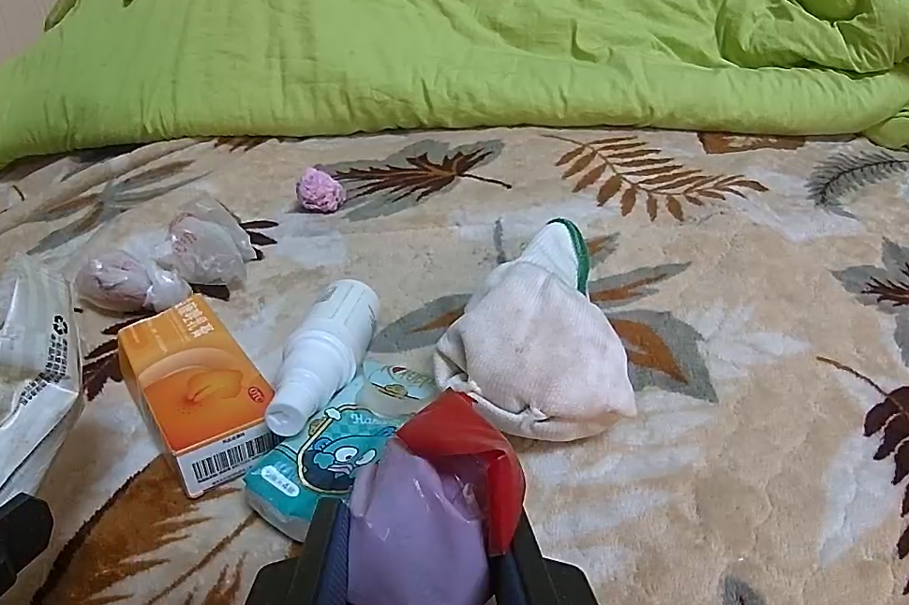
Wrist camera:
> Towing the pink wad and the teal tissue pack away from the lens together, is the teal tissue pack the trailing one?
Yes
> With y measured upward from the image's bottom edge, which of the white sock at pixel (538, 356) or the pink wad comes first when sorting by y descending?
The pink wad
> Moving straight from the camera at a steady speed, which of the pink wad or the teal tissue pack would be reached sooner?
The teal tissue pack
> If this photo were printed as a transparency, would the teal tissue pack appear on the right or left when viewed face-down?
Right
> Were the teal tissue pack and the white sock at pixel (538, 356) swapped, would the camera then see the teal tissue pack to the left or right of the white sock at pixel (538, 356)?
Right
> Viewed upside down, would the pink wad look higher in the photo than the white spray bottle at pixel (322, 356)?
No
